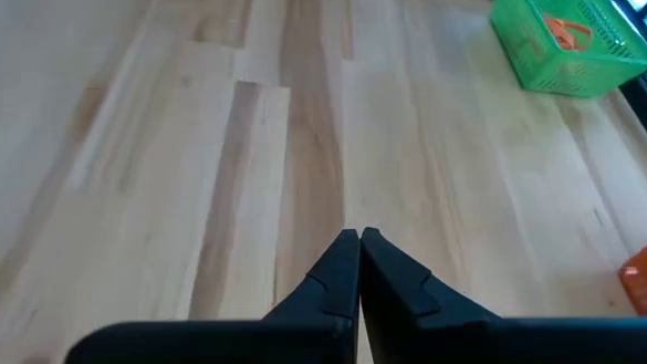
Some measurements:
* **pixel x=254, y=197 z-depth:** 9.3 in.
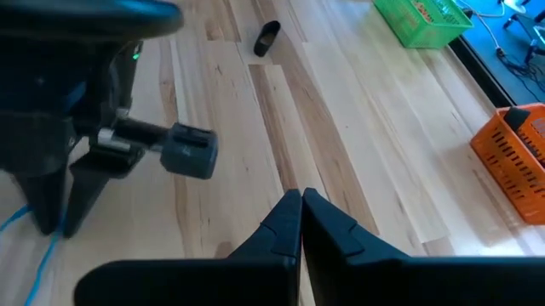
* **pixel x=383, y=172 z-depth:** 12.4 in.
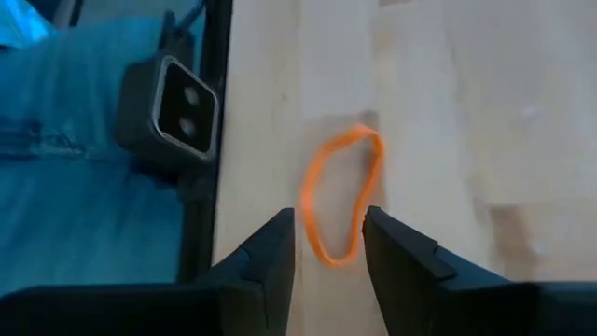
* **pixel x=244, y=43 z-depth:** 8.0 in.
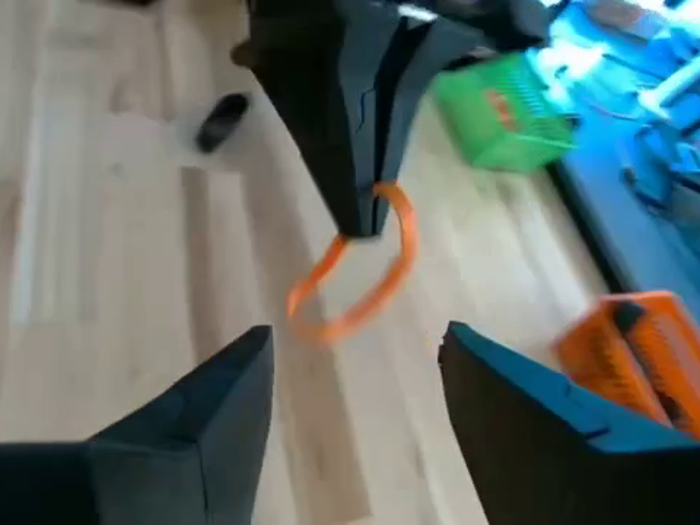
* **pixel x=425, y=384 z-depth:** 12.4 in.
